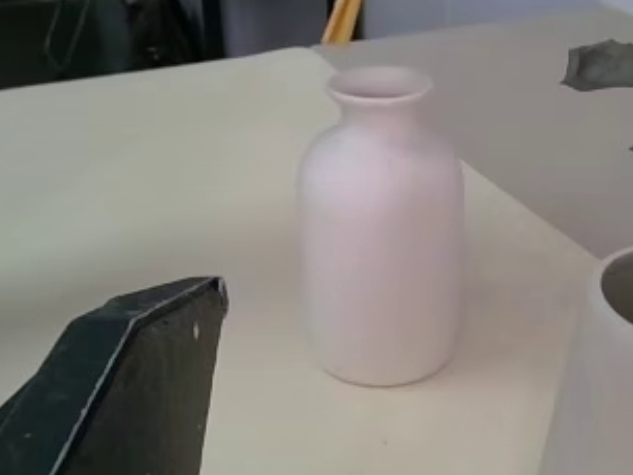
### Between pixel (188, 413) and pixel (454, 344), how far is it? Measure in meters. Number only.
0.326

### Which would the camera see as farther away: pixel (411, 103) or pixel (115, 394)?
pixel (411, 103)

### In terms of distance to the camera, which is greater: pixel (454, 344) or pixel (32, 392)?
pixel (454, 344)

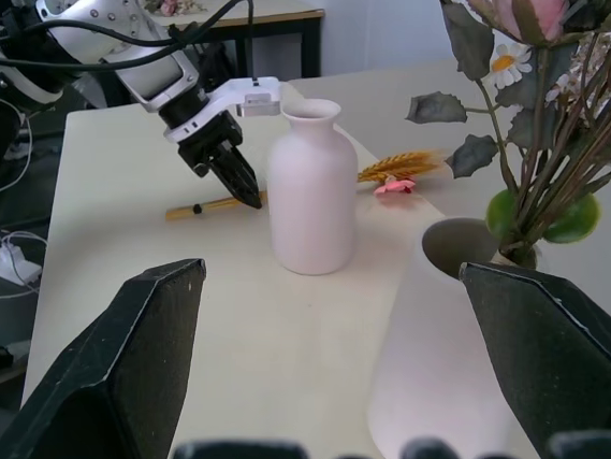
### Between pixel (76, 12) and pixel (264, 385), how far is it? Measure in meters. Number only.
0.306

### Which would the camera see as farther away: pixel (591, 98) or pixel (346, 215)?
pixel (346, 215)

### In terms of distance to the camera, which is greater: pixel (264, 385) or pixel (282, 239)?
pixel (282, 239)

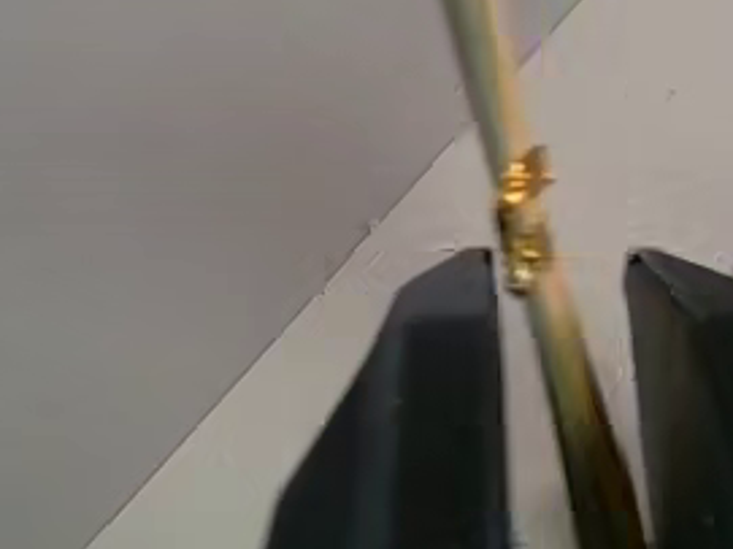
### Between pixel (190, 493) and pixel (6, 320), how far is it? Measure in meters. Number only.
0.085

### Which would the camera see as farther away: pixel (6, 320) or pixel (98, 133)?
pixel (98, 133)

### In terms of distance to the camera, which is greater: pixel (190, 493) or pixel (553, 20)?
pixel (553, 20)

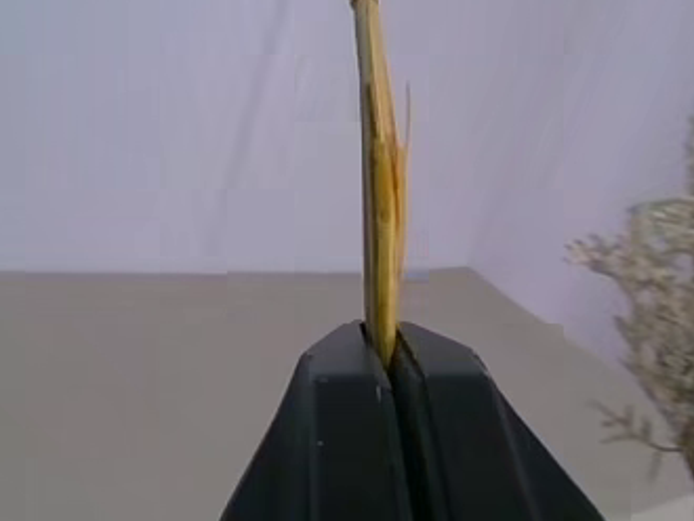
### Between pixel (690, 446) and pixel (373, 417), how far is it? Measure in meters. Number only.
0.271

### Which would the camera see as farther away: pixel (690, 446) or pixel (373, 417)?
pixel (690, 446)

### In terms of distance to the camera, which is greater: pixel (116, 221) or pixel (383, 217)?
pixel (116, 221)

